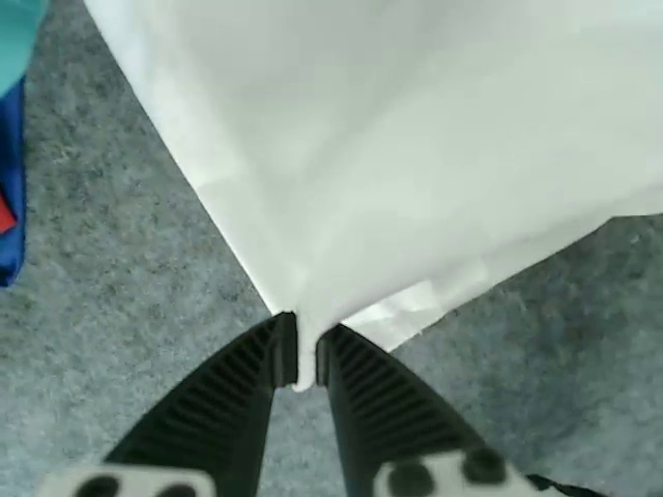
(1) Point [148, 166] vs point [640, 357], which is nearer the lens?
Solution: Point [148, 166].
(2) Check if point [301, 477] is closer to camera than point [192, 270]. Return a boolean.
Solution: False
(3) Depth to point [584, 422], please. Measure in centimetres.
Solution: Approx. 22 cm.
